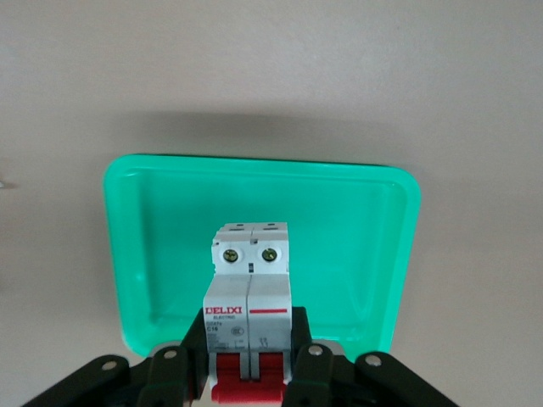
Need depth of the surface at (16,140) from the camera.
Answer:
It's roughly 35.7 centimetres from the lens.
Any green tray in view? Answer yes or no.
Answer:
Yes.
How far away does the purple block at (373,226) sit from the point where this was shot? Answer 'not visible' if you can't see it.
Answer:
not visible
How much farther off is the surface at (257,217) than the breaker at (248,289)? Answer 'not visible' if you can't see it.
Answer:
About 23.5 centimetres further away.
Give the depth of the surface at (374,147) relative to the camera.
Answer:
It's about 34.9 centimetres away.
